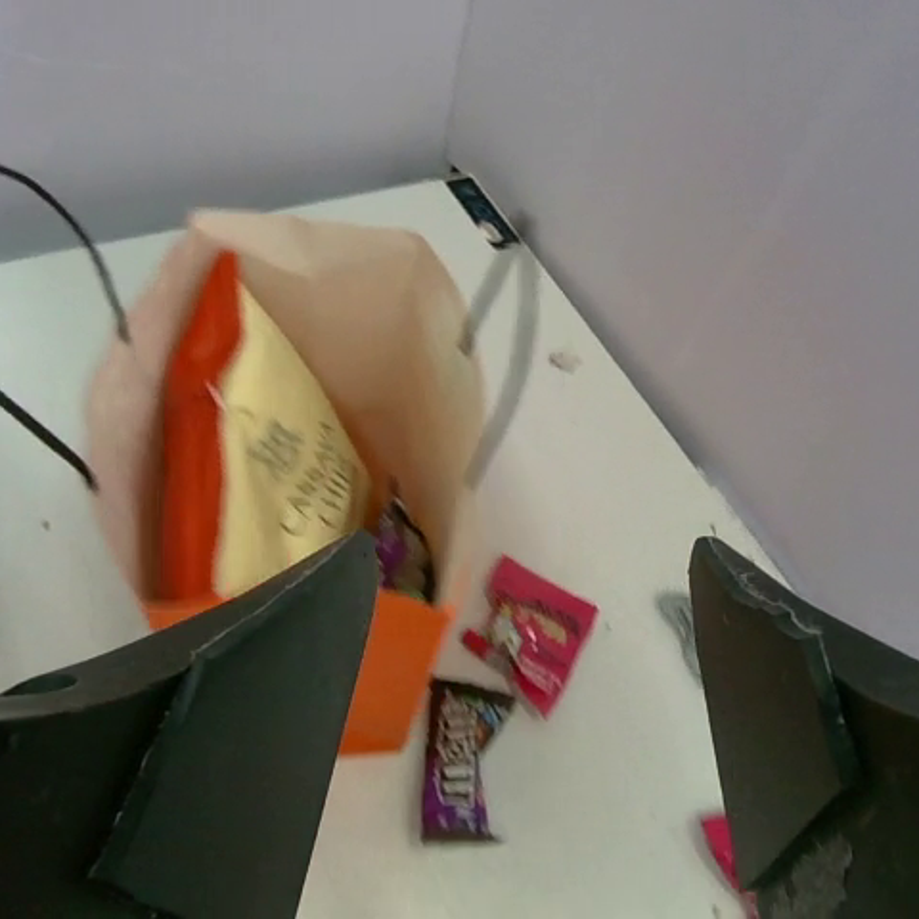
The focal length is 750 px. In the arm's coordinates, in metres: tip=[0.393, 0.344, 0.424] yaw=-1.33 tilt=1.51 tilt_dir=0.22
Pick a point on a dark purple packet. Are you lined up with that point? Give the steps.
Dark purple packet: pixel (404, 548)
Where the gripper would land if it went straight down: (380, 854)
Error right in the image ≈ -0.017 m (as if seen from straight overhead; perspective puts the point's pixel right of the landing spot)
Error up in the image ≈ 0.137 m
Image right, in the arm's axes = (cos(yaw), sin(yaw)) = (cos(-1.33), sin(-1.33)) = (0.238, -0.971)
Image up, in the arm's axes = (-sin(yaw), cos(yaw)) = (0.971, 0.238)
Move = error right × image right + error up × image up = -0.017 × (0.238, -0.971) + 0.137 × (0.971, 0.238) = (0.129, 0.049) m
New position = tip + move = (0.393, 0.344) + (0.129, 0.049) = (0.522, 0.393) m
Length of the move = √(0.129² + 0.049²) = 0.138 m
Lined up (within 0.02 m)? 0.138 ≥ 0.02, so no
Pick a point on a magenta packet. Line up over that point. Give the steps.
Magenta packet: pixel (538, 634)
Where the gripper would land if it went straight down: (380, 854)
Error right in the image ≈ 0.094 m
Error up in the image ≈ 0.153 m
Image right, in the arm's axes = (cos(yaw), sin(yaw)) = (cos(-1.33), sin(-1.33)) = (0.238, -0.971)
Image up, in the arm's axes = (-sin(yaw), cos(yaw)) = (0.971, 0.238)
Move = error right × image right + error up × image up = 0.094 × (0.238, -0.971) + 0.153 × (0.971, 0.238) = (0.171, -0.055) m
New position = tip + move = (0.393, 0.344) + (0.171, -0.055) = (0.564, 0.289) m
Length of the move = √(0.171² + (-0.055)²) = 0.180 m
Lined up already (within 0.02 m)? 0.180 ≥ 0.02, so no
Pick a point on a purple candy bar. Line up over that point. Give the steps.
Purple candy bar: pixel (452, 761)
Where the gripper would land if it went straight down: (380, 854)
Error right in the image ≈ 0.035 m
Error up in the image ≈ 0.051 m
Image right, in the arm's axes = (cos(yaw), sin(yaw)) = (cos(-1.33), sin(-1.33)) = (0.238, -0.971)
Image up, in the arm's axes = (-sin(yaw), cos(yaw)) = (0.971, 0.238)
Move = error right × image right + error up × image up = 0.035 × (0.238, -0.971) + 0.051 × (0.971, 0.238) = (0.058, -0.022) m
New position = tip + move = (0.393, 0.344) + (0.058, -0.022) = (0.451, 0.322) m
Length of the move = √(0.058² + (-0.022)²) = 0.062 m
Lined up already (within 0.02 m)? 0.062 ≥ 0.02, so no
